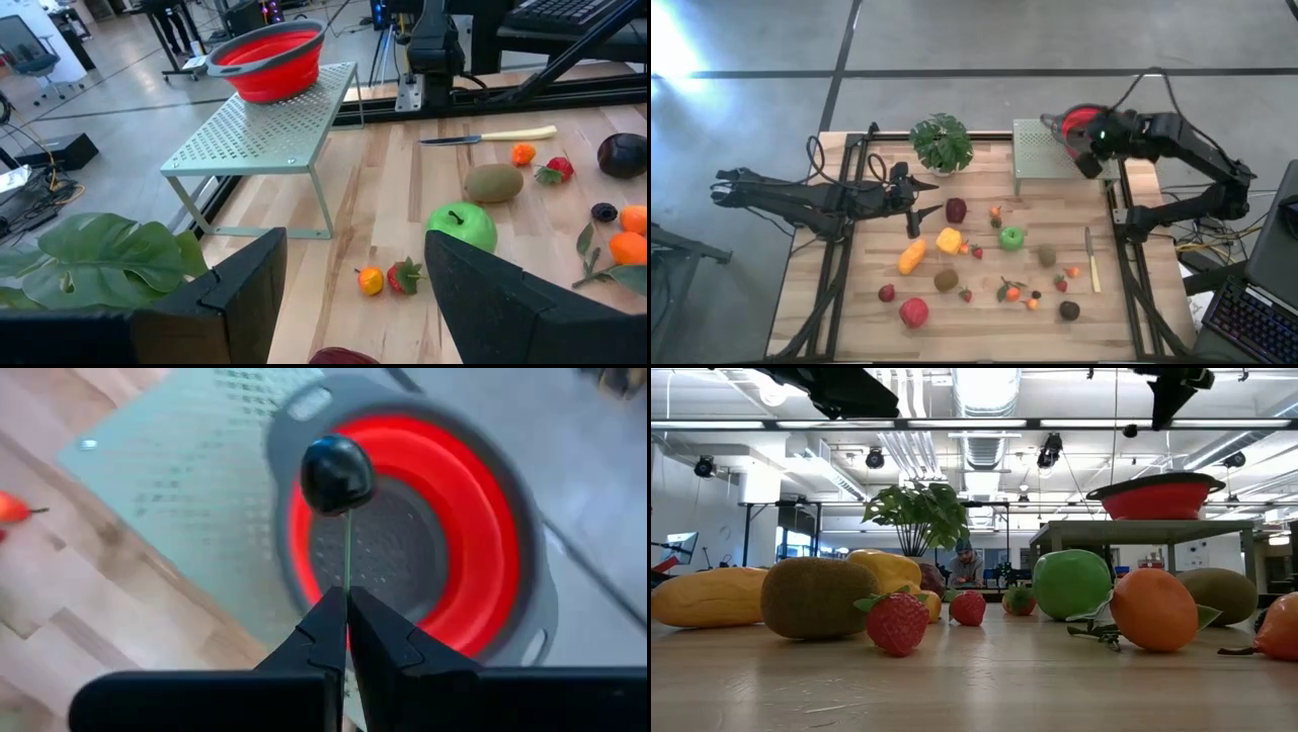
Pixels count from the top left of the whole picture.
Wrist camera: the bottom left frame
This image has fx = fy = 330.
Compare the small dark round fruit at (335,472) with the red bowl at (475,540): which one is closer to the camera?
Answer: the small dark round fruit
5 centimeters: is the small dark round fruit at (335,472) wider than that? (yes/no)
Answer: no
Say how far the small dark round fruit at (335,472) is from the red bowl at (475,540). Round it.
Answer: 9 inches
